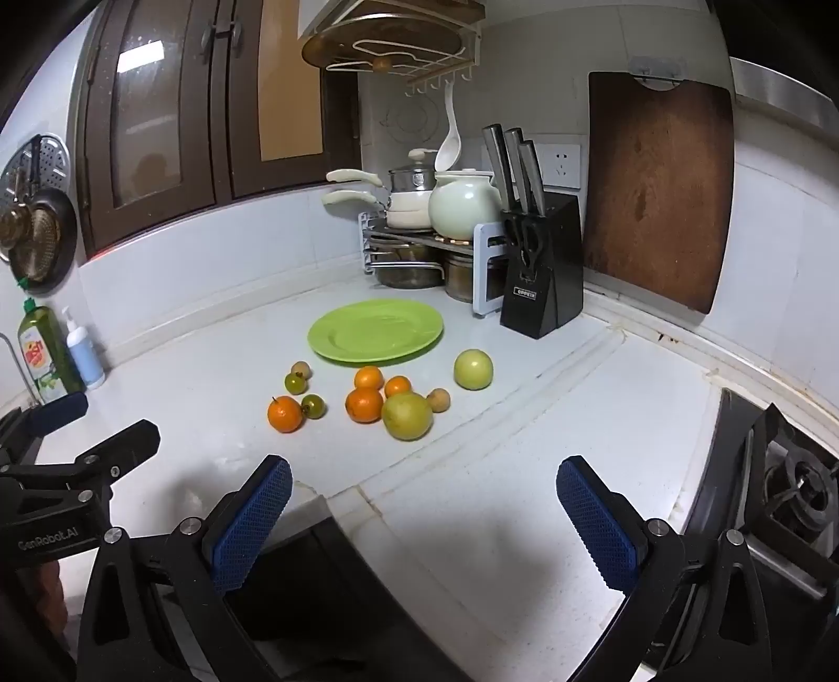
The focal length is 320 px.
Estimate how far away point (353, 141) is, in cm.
71.7
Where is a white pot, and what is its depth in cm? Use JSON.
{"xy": [464, 200], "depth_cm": 49.5}
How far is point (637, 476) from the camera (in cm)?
26.0
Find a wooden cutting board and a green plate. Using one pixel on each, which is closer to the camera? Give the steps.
Wooden cutting board: at (659, 150), depth ≈ 32.5 cm
Green plate: at (377, 330), depth ≈ 54.0 cm
Compare the depths: 32.5 < 54.0
Closer: wooden cutting board
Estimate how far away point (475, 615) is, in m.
0.173
